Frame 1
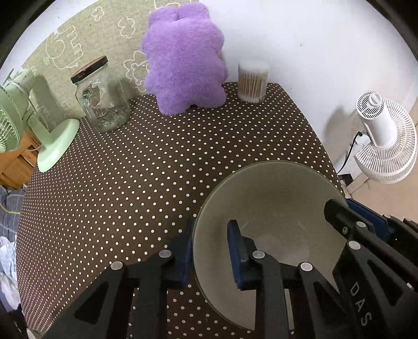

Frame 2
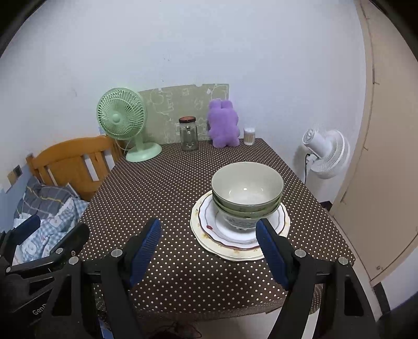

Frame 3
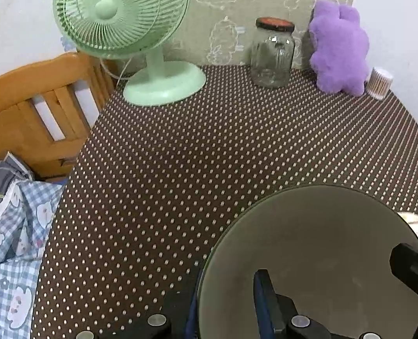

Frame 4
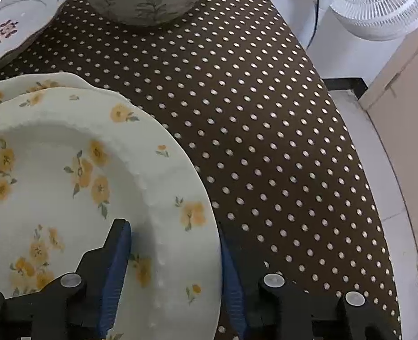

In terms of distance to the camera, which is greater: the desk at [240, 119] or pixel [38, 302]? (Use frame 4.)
The desk at [240, 119]
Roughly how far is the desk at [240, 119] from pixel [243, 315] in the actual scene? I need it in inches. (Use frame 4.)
5.8 inches
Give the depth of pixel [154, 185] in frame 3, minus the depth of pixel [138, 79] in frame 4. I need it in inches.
4.3 inches
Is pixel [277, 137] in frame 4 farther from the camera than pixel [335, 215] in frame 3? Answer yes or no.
Yes
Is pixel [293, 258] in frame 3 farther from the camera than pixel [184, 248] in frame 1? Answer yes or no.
Yes
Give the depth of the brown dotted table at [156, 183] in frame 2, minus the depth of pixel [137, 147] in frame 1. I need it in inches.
10.7 inches
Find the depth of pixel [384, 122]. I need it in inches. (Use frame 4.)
42.5 inches
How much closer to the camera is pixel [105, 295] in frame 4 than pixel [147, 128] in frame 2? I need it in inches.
26.2 inches
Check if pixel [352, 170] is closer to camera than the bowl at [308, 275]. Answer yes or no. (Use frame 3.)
No
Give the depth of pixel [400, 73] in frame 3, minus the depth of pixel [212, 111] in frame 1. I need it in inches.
9.0 inches
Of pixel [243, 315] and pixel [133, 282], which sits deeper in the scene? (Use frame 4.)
Pixel [133, 282]
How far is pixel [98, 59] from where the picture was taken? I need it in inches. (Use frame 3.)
19.0 inches
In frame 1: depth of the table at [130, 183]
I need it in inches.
7.8 inches
